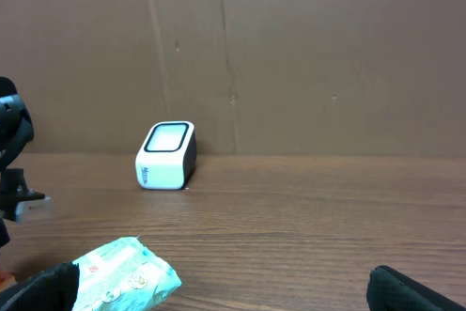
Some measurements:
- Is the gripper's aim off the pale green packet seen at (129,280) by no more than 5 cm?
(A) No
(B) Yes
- A
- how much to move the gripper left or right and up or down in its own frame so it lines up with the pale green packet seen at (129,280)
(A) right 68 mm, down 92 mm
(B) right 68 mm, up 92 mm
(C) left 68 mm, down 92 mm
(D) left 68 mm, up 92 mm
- C
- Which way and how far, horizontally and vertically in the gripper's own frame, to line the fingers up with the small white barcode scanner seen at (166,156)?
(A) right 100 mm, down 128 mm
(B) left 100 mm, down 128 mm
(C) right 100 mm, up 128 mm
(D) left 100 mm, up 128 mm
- B
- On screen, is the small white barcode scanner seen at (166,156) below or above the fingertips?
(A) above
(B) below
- A
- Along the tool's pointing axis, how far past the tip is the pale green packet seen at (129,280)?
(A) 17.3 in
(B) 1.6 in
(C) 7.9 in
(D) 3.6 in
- D
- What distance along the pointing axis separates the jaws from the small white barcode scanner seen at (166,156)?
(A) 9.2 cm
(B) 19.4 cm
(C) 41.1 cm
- C
